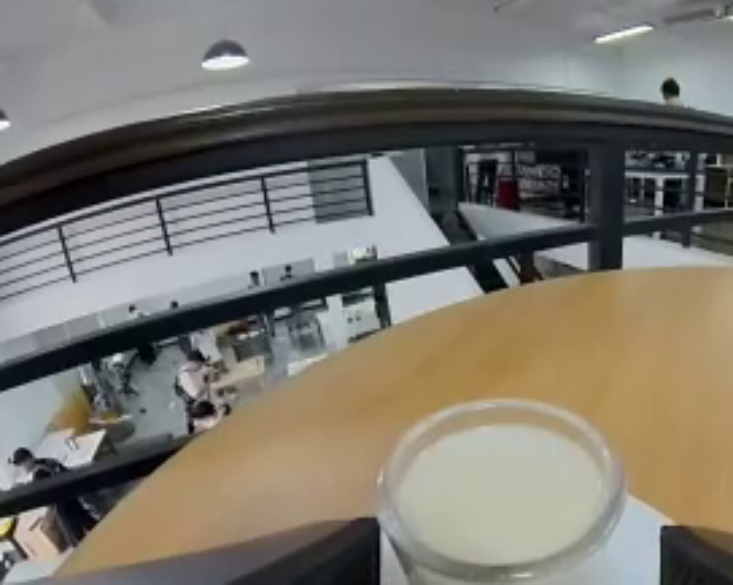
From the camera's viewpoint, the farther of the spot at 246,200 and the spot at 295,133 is the spot at 246,200.
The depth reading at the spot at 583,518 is 6.0 cm.
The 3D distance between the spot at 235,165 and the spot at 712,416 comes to 52.9 cm.
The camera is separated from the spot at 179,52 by 530.8 cm.
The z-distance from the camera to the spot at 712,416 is 16.8 cm.
